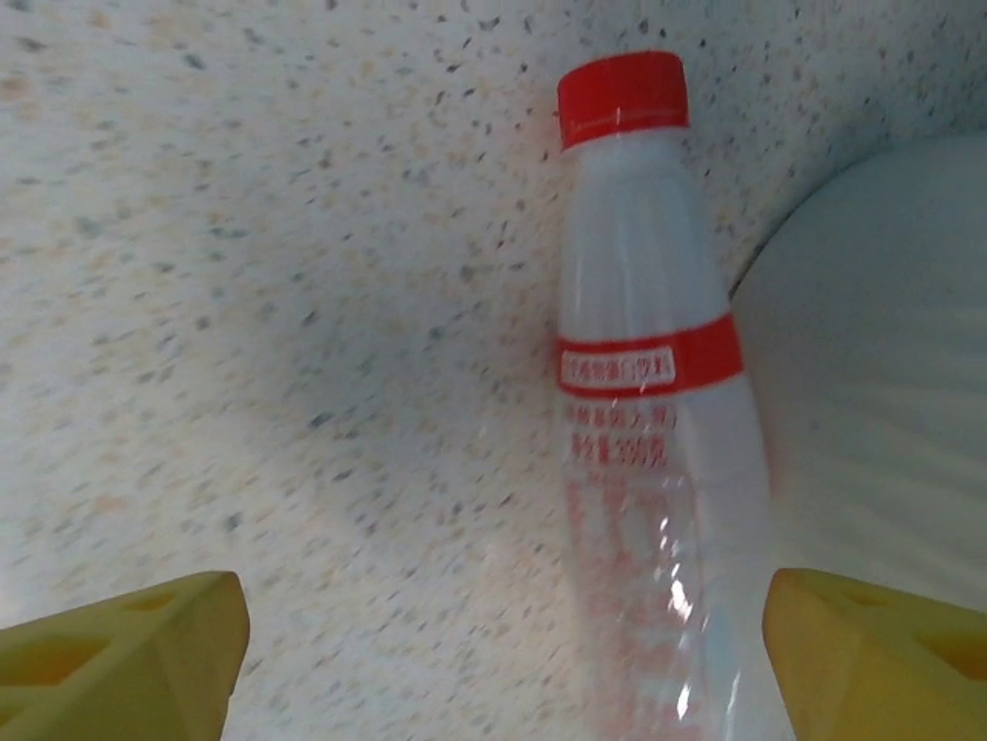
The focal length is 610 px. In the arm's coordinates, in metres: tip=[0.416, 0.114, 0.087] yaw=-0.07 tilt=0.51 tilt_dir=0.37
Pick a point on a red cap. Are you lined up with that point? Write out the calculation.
Red cap: at (622, 93)
Going straight down, the gripper lands at: (375, 451)
Offset right in the picture ≈ 0.053 m
Offset up in the picture ≈ 0.085 m
Picture right, in the arm's axes = (cos(yaw), sin(yaw)) = (cos(-0.07), sin(-0.07)) = (0.998, -0.070)
Picture up, in the arm's axes = (-sin(yaw), cos(yaw)) = (0.070, 0.998)
Move = offset right · picture right + offset up · picture up = 0.053 · (0.998, -0.070) + 0.085 · (0.070, 0.998) = (0.059, 0.081) m
New position = tip + move = (0.416, 0.114) + (0.059, 0.081) = (0.475, 0.195) m
Distance to move = √(0.059² + 0.081²) = 0.100 m
Lined up (within 0.02 m)? 0.100 ≥ 0.02, so no
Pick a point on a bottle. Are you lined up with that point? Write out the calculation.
Bottle: at (663, 446)
Going straight down, the gripper lands at: (375, 451)
Offset right in the picture ≈ 0.055 m
Offset up in the picture ≈ 0.007 m
Picture right, in the arm's axes = (cos(yaw), sin(yaw)) = (cos(-0.07), sin(-0.07)) = (0.998, -0.070)
Picture up, in the arm's axes = (-sin(yaw), cos(yaw)) = (0.070, 0.998)
Move = offset right · picture right + offset up · picture up = 0.055 · (0.998, -0.070) + 0.007 · (0.070, 0.998) = (0.055, 0.003) m
New position = tip + move = (0.416, 0.114) + (0.055, 0.003) = (0.471, 0.117) m
Distance to move = √(0.055² + 0.003²) = 0.055 m
Lined up (within 0.02 m)? 0.055 ≥ 0.02, so no
